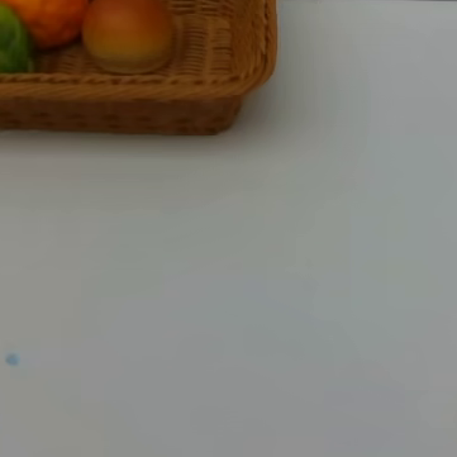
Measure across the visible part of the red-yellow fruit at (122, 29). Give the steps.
Physical size ≈ 6.7 cm
Endpoints: (82, 29), (174, 29)
Apparent size = 174 - 82 = 92 px
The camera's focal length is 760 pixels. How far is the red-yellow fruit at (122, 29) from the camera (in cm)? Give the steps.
Distance = focal length * physical size / apparent size = 760 * 6.7 / 92 = 55.3 cm
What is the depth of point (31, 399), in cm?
41.3
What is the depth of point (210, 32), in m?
0.622
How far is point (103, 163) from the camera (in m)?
0.536
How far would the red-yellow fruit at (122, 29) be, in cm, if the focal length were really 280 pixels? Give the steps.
Distance = focal length * physical size / apparent size = 280 * 6.7 / 92 = 20.4 cm
